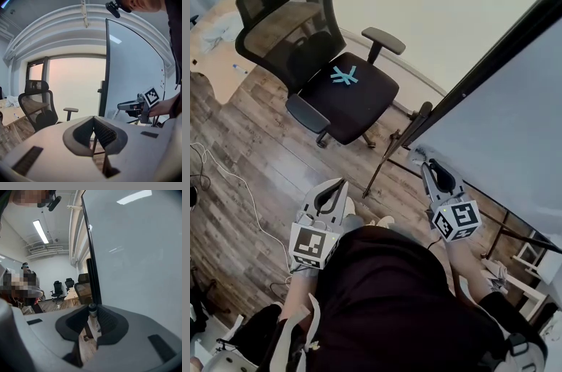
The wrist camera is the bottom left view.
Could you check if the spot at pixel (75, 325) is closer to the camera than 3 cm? No
